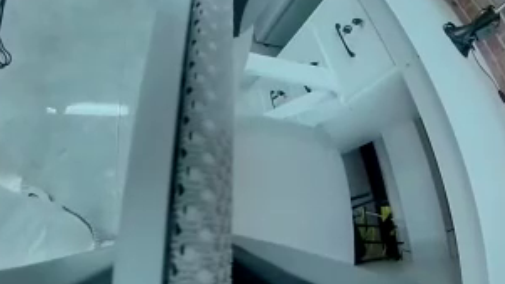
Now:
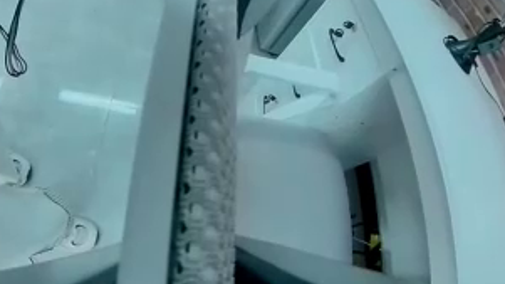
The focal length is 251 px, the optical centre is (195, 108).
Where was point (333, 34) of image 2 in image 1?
[340, 30]
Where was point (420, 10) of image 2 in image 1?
[421, 1]
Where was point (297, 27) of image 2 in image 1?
[296, 21]
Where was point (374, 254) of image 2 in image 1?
[388, 225]
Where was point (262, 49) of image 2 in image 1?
[258, 45]
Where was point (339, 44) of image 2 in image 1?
[348, 40]
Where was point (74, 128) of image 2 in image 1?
[87, 150]
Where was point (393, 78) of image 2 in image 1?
[407, 73]
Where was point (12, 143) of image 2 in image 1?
[25, 176]
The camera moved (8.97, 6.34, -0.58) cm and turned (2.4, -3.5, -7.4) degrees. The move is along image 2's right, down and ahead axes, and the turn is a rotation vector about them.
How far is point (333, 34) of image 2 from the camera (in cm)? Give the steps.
In image 1: (340, 30)
Lens distortion: too large to triangulate
Depth by eye ≈ 60.1 cm
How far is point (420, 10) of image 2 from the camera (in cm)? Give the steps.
In image 1: (421, 1)
Lens distortion: too large to triangulate
Depth by eye ≈ 49.1 cm
